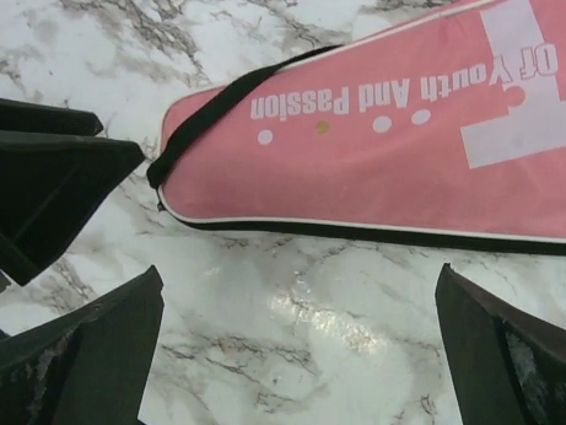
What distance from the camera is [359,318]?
33.0 cm

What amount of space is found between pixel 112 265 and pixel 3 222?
204mm

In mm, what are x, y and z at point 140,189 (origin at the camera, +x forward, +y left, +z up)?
(405, 116, 18)

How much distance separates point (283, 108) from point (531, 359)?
262 mm

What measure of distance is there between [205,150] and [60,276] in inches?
7.80

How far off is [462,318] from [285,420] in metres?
0.26

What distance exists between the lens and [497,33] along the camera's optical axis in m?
0.28

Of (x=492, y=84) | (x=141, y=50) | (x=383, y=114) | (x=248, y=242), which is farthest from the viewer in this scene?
(x=141, y=50)

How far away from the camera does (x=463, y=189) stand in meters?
0.28

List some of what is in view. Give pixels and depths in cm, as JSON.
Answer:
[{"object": "bag", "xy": [474, 157], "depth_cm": 27.3}]

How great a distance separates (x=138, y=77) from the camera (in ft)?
1.34

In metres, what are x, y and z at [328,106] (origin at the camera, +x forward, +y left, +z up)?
(0.311, -0.029, 0.068)

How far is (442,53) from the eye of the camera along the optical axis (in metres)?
0.29

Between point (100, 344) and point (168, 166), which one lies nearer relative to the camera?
point (100, 344)

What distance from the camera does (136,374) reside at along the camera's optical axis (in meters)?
0.13

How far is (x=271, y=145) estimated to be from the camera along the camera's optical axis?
1.049ft

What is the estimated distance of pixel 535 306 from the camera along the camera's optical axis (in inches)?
11.28

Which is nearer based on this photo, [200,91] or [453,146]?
[453,146]
